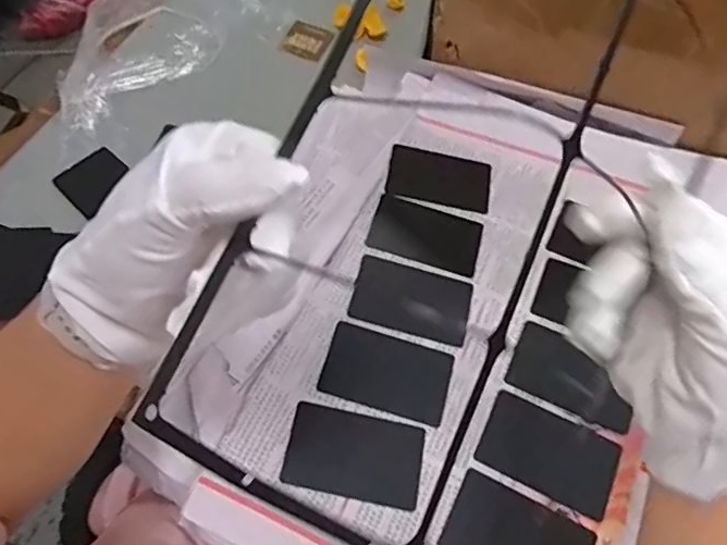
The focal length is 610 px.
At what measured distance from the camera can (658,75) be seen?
1.509 feet

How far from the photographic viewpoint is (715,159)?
0.50m

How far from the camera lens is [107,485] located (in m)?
0.69

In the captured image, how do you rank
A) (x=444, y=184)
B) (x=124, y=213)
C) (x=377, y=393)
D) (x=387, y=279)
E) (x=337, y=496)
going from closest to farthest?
1. (x=124, y=213)
2. (x=337, y=496)
3. (x=377, y=393)
4. (x=387, y=279)
5. (x=444, y=184)

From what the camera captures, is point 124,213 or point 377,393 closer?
point 124,213

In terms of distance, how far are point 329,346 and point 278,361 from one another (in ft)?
0.12

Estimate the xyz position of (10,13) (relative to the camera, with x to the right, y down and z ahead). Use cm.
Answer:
(-85.2, -62.5, 144.8)

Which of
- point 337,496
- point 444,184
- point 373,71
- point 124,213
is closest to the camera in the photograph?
point 124,213

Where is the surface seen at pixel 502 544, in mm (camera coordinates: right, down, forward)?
(83, 164, 368)

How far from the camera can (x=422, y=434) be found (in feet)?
1.30

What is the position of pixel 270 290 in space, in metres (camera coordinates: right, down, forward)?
(-0.034, 0.007, 0.224)

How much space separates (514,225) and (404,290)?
0.355 feet

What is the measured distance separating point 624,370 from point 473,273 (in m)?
0.20

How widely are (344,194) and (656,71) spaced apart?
0.25 metres

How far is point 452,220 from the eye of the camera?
485 mm

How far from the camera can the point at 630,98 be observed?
48.0 cm

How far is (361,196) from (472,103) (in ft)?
0.46

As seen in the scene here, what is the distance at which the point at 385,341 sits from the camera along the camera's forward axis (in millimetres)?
427

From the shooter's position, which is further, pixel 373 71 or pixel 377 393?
pixel 373 71

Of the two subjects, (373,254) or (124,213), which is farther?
(373,254)

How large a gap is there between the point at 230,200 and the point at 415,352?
258 mm

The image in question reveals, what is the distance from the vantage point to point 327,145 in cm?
50.5

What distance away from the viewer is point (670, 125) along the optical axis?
0.49 meters
